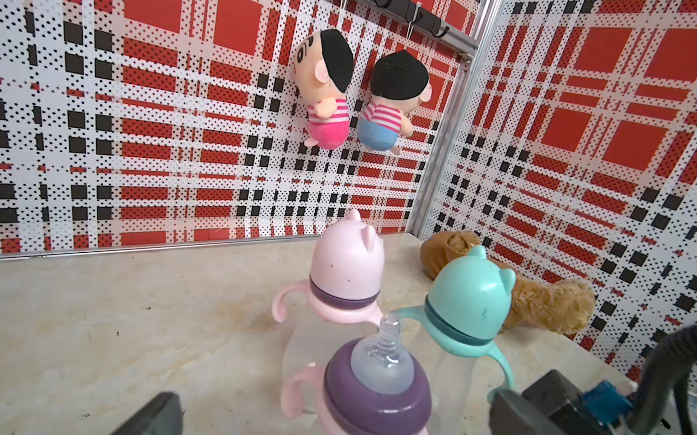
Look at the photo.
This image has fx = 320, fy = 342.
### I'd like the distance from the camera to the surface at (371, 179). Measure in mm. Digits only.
815

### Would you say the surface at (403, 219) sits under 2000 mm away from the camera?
yes

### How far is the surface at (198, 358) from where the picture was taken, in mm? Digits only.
343

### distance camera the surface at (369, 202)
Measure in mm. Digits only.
841

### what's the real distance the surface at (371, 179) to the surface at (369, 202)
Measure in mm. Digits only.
57

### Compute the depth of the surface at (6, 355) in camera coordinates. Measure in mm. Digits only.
287

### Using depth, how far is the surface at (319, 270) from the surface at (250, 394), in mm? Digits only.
150

